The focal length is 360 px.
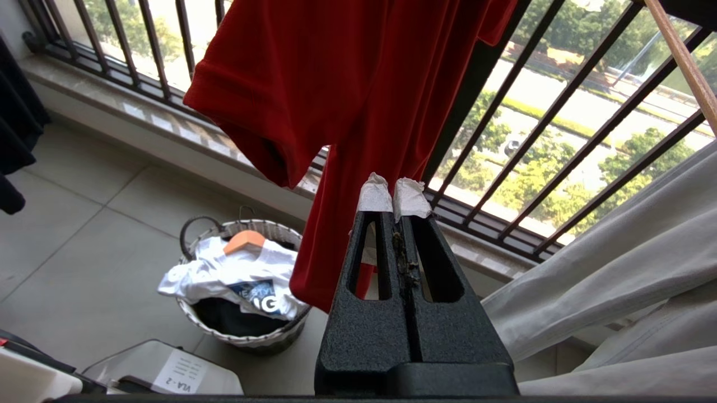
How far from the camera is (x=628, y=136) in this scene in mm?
837

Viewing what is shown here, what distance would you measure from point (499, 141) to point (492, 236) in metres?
0.336

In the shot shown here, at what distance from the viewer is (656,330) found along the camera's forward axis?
0.405m

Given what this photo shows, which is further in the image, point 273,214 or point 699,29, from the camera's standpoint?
point 273,214

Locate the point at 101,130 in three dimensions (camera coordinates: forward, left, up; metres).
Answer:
(1.416, 1.025, 0.282)

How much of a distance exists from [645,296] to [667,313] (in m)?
0.029

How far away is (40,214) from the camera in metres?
1.267

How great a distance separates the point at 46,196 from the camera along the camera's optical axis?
1.315 meters

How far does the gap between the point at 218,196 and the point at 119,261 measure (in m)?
0.402

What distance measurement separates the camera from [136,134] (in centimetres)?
135.8

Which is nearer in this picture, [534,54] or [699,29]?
[699,29]

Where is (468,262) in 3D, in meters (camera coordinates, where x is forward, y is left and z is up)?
(1.164, -0.339, -0.193)

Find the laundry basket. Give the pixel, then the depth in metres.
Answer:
[274, 229], 1.048 metres

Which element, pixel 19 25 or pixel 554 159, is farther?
pixel 19 25

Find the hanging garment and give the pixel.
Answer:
(336, 83)

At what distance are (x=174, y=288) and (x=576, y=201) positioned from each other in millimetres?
1088

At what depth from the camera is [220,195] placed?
1448 mm

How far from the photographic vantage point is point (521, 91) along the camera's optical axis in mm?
858

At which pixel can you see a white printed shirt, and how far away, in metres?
(224, 275), 0.918 metres

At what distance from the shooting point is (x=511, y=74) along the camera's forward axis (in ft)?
2.674
